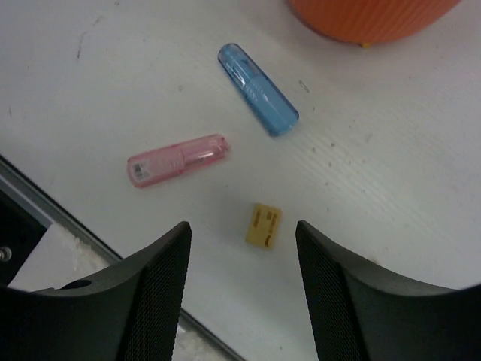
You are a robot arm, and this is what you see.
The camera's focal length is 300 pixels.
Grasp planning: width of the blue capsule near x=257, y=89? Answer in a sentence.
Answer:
Edge to edge, the blue capsule near x=257, y=89 spans 2.4 centimetres.
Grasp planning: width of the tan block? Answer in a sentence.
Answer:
Edge to edge, the tan block spans 2.1 centimetres.
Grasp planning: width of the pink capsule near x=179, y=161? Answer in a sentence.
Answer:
Edge to edge, the pink capsule near x=179, y=161 spans 2.4 centimetres.
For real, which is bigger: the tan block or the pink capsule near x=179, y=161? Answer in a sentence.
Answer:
Judging true size, the larger of the tan block and the pink capsule near x=179, y=161 is the pink capsule.
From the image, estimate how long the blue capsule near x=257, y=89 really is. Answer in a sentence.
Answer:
The estimated length of the blue capsule near x=257, y=89 is 8.5 centimetres.
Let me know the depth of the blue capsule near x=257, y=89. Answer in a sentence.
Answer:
The image puts the blue capsule near x=257, y=89 at a depth of 22.9 centimetres.
